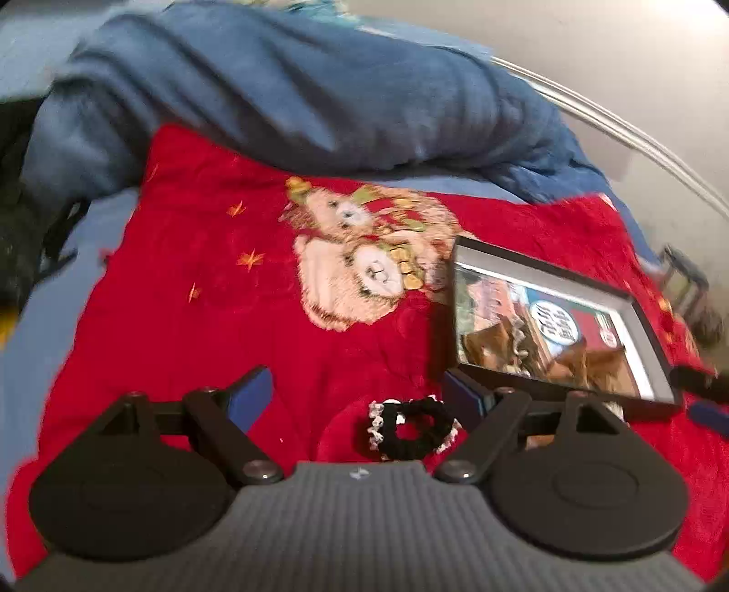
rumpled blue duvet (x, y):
(283,87)
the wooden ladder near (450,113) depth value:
no wooden ladder in view
